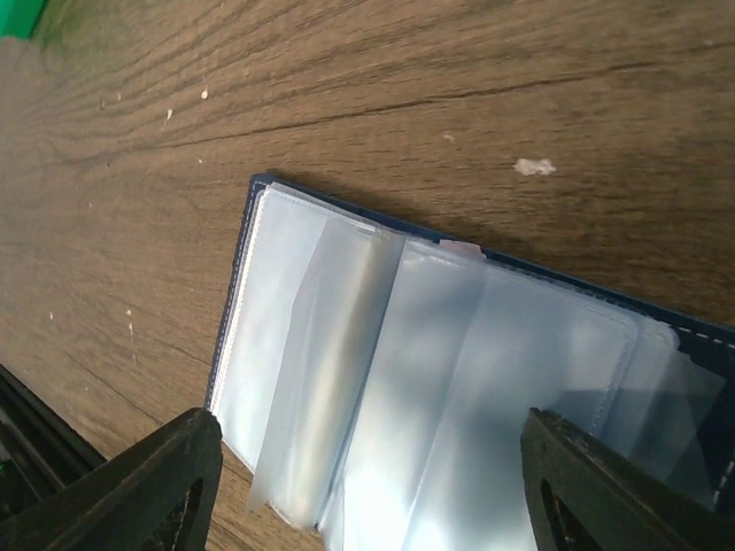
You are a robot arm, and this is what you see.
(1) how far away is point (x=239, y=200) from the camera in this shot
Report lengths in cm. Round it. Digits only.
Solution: 18
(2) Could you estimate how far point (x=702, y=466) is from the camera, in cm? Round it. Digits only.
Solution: 8
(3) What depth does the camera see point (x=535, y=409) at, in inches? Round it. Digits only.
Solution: 4
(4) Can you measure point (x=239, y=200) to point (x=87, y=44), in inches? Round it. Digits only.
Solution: 9
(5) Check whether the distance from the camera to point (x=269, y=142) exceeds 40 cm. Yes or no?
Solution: No.
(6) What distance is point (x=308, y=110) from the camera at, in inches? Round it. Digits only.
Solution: 6
